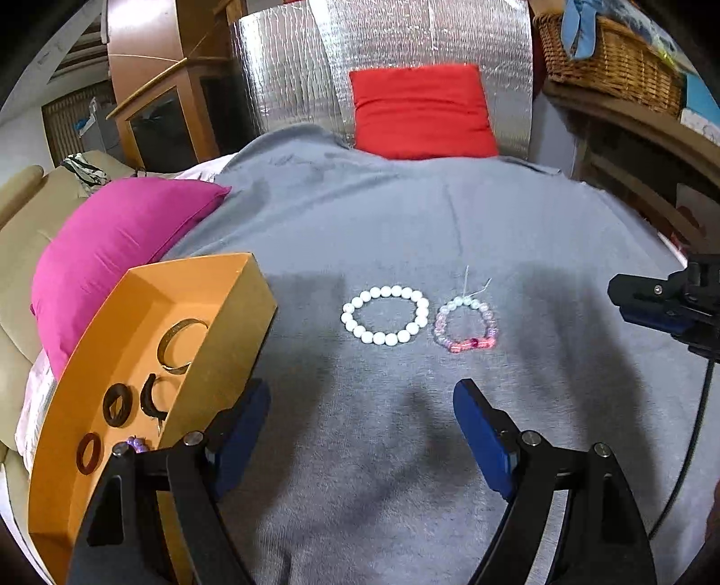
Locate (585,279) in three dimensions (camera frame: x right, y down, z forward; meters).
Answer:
(0.240, -0.032, 0.221)

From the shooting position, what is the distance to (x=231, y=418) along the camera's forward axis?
8.3 cm

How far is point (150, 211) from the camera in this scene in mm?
301

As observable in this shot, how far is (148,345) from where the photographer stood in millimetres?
233

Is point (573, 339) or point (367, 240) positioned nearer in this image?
point (573, 339)

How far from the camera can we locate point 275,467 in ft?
0.495

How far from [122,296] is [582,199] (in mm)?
724

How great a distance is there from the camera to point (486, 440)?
79 mm

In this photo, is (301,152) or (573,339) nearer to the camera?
(573,339)

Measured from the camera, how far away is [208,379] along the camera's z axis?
0.152m

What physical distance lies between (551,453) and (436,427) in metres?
0.101

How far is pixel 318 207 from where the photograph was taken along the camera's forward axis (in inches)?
15.63

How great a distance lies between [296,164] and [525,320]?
0.474 metres

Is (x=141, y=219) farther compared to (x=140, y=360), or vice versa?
(x=141, y=219)

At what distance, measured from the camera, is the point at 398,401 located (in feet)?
0.570

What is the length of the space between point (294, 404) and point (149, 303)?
249 mm

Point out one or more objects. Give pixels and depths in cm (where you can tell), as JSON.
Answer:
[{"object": "pink bead bracelet", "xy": [466, 325]}, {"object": "white bead bracelet", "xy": [385, 316]}, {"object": "blanket", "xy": [360, 216], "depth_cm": 35.6}]

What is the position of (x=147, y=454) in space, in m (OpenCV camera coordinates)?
(-0.070, 0.048, 0.061)
